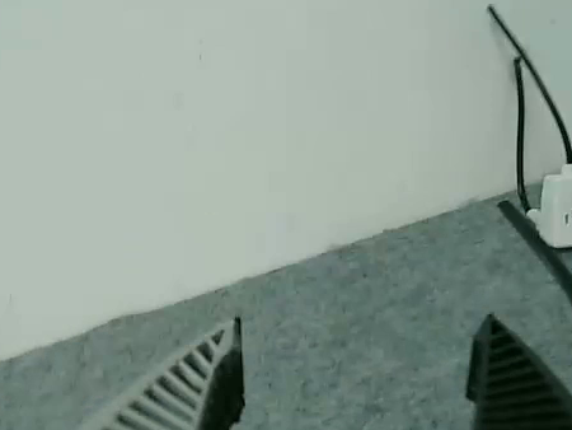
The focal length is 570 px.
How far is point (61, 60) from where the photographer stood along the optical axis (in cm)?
38.4

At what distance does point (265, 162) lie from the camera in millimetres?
443

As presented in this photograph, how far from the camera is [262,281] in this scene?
471mm

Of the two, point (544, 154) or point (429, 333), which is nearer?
point (429, 333)

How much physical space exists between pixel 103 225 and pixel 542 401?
1.284 ft

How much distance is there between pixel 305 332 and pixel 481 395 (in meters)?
0.305

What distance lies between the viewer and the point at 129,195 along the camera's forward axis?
17.08 inches

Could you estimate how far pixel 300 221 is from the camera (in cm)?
47.0

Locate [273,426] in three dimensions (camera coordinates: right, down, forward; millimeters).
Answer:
(-7, 125, 335)

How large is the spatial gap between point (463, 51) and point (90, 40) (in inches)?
10.45

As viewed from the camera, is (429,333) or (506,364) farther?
(429,333)

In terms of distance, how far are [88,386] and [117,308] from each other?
76 millimetres

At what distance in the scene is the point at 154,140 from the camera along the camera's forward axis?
41.9 cm

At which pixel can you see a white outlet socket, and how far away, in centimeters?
(570,210), 39.0 centimeters

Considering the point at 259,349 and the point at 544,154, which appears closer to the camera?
the point at 259,349

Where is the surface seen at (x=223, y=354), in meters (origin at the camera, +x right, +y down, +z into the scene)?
(-0.012, 0.026, 0.107)

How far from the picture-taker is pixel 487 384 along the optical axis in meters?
0.102

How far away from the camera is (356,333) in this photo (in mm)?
384
